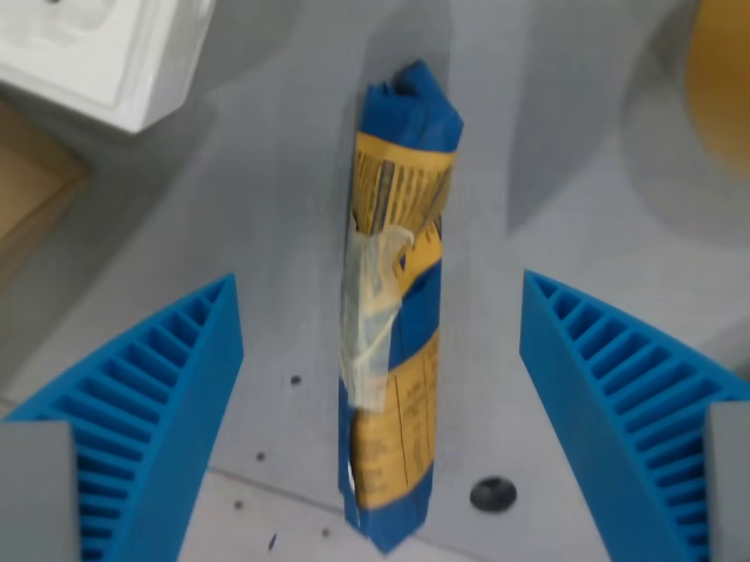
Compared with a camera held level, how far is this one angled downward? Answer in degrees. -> 66 degrees
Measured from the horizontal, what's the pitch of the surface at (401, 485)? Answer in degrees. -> 36 degrees
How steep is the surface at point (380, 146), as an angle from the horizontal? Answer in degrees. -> 54 degrees
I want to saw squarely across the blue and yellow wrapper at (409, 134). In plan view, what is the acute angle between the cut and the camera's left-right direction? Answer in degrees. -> 2 degrees
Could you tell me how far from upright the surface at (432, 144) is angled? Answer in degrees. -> 80 degrees
